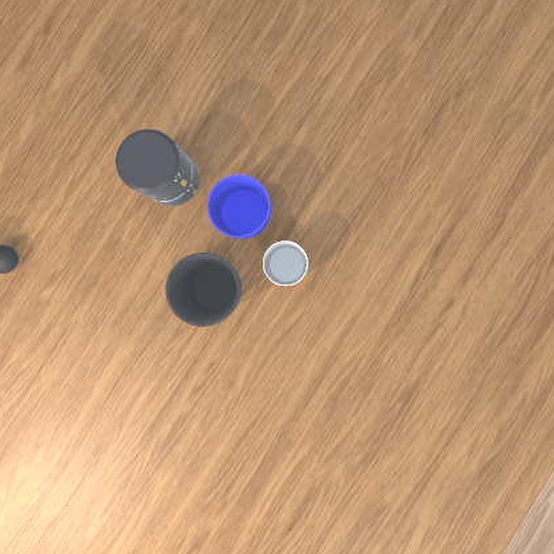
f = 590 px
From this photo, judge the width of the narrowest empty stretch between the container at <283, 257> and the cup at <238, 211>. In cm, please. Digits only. 2.2
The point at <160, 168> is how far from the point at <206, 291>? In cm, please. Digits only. 17.8
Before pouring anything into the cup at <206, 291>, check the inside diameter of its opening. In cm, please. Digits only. 7.4
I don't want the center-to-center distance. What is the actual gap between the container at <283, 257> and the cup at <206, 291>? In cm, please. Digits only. 2.8
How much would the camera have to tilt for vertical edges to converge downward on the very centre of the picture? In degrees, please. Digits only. 2
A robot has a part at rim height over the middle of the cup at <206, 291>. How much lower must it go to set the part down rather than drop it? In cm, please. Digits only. 8.6
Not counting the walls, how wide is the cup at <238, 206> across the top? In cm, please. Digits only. 6.6
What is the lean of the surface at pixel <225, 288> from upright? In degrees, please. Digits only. 90
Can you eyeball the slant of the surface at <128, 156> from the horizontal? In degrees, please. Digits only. 0
